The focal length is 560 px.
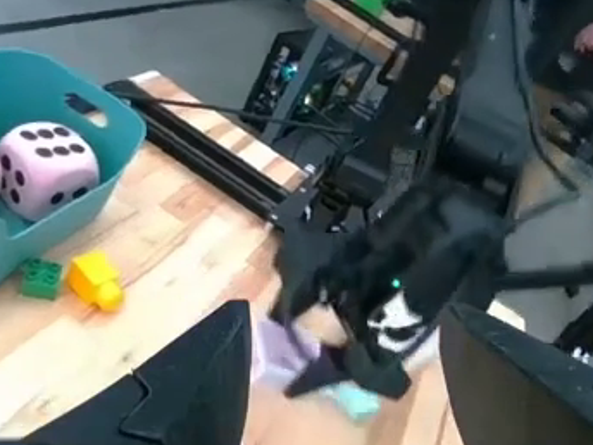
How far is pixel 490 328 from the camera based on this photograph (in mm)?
90

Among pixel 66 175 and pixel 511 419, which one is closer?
pixel 511 419

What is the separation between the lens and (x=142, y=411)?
0.063 metres

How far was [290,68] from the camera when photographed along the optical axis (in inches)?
101.03

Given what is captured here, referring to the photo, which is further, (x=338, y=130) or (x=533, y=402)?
(x=338, y=130)

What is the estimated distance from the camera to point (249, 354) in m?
0.098

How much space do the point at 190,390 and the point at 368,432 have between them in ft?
1.846

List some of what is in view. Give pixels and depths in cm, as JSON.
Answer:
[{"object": "pale pack", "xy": [273, 354], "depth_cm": 46.8}]

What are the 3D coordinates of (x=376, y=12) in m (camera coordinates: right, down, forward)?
(0.293, -0.764, 2.044)

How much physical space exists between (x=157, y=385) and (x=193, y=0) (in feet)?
13.710

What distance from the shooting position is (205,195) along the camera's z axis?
0.782 metres

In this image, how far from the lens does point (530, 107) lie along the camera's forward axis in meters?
0.423

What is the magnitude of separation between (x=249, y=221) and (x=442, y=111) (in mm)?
413

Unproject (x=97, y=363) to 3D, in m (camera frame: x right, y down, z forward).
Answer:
(-0.182, 0.128, 0.509)

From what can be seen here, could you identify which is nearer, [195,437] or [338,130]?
[195,437]

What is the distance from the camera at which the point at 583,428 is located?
0.061 m

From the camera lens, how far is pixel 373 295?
0.398m

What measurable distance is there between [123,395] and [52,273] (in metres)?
0.517
